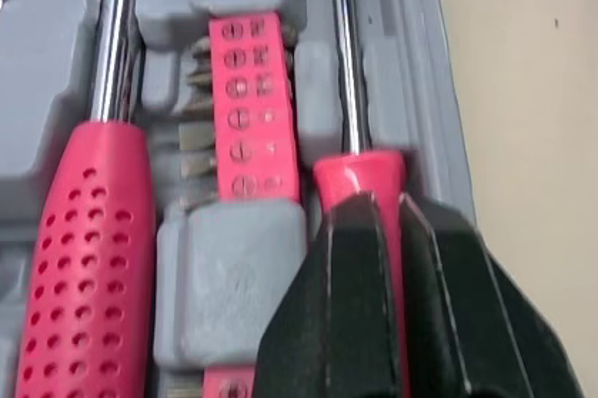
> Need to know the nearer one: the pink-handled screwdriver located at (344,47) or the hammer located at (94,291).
hammer
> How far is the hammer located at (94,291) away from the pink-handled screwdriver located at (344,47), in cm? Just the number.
7.0
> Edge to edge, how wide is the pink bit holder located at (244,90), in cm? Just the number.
1.6
